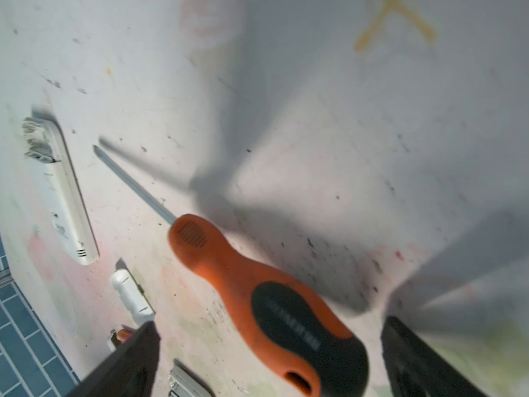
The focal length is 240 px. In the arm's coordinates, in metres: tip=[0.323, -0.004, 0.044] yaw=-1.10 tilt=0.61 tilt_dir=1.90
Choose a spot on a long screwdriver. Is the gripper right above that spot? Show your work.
Long screwdriver: at (252, 293)
Spot straight below the gripper: (264, 332)
Gap right in the image: about -0.008 m
Gap up in the image: about 0.013 m
Image right, in the arm's axes = (cos(yaw), sin(yaw)) = (cos(-1.10), sin(-1.10)) = (0.454, -0.891)
Image up, in the arm's axes = (-sin(yaw), cos(yaw)) = (0.891, 0.454)
Move = gap right * image right + gap up * image up = -0.008 * (0.454, -0.891) + 0.013 * (0.891, 0.454) = (0.008, 0.013) m
Target = tip + move = (0.323, -0.004) + (0.008, 0.013) = (0.331, 0.009) m
Distance to move = sqrt(0.008^2 + 0.013^2) = 0.015 m
Lined up (within 0.02 m)? 0.015 < 0.02, so yes
